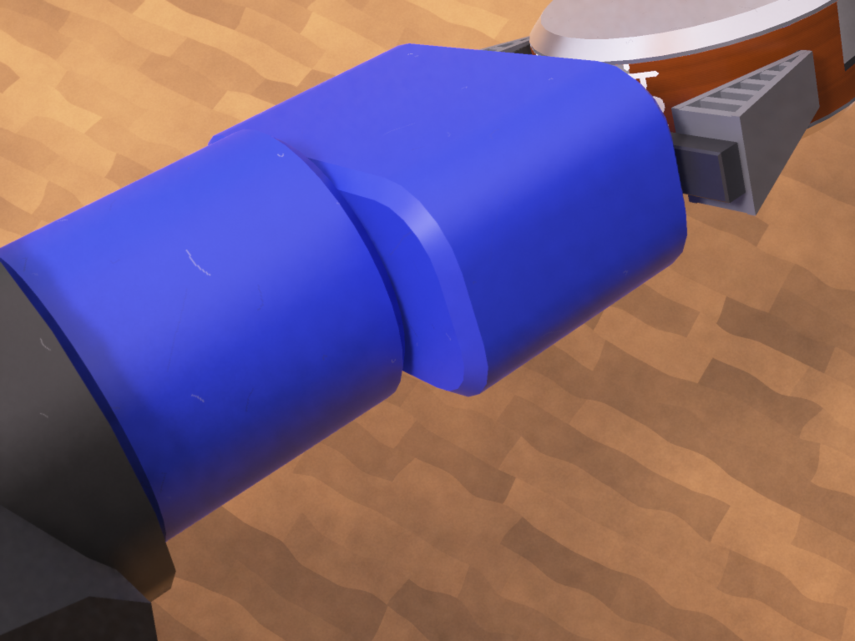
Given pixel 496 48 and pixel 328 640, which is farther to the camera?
pixel 328 640

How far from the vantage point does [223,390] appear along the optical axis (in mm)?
210

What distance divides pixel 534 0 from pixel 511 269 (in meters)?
0.315

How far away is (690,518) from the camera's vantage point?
400 mm

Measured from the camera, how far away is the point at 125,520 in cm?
19.6

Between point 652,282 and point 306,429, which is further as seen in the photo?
point 652,282

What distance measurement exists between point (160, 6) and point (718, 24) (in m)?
0.310

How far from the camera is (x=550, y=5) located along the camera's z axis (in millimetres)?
315

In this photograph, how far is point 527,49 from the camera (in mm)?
327

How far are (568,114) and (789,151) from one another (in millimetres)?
58

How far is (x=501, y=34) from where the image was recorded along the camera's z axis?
0.495 metres

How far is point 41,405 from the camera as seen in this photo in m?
0.188

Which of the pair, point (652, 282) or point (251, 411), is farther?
point (652, 282)

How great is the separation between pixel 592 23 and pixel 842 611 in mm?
218

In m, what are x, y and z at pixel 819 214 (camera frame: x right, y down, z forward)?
(0.153, -0.041, 0.454)

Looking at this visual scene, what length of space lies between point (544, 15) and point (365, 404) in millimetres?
128

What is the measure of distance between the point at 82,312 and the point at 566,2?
17.0cm

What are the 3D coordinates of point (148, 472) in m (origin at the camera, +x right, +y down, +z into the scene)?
(-0.049, 0.027, 0.205)

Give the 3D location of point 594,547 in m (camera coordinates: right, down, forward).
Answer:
(0.057, 0.077, 0.396)

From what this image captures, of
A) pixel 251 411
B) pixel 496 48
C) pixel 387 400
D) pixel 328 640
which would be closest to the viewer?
pixel 251 411

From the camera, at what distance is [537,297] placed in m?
0.223

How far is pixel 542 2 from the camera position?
1.650 ft

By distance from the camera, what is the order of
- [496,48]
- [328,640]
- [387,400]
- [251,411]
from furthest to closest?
[387,400]
[328,640]
[496,48]
[251,411]
